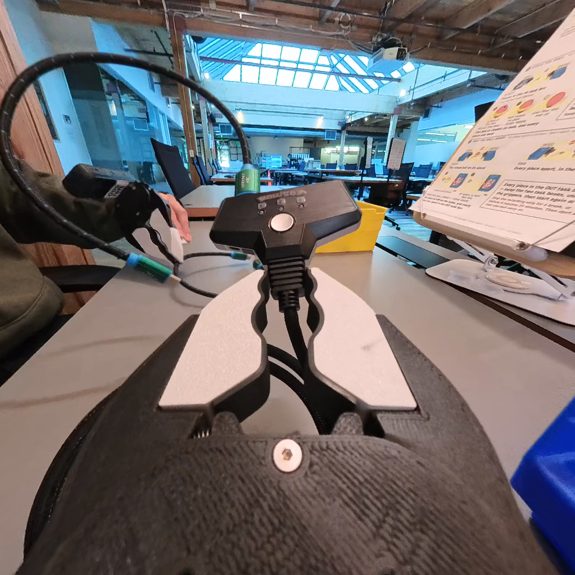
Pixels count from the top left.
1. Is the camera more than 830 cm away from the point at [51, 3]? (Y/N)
N.
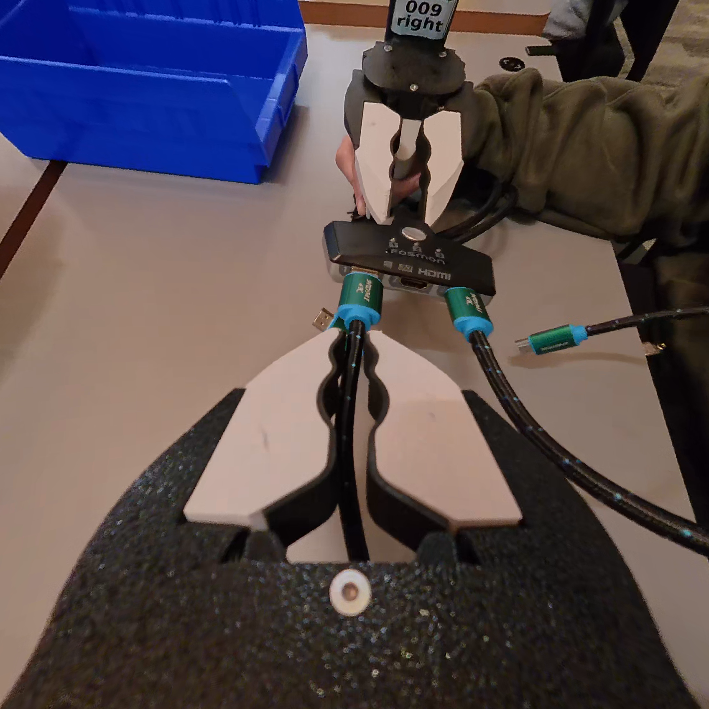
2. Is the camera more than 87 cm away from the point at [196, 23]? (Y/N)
N.
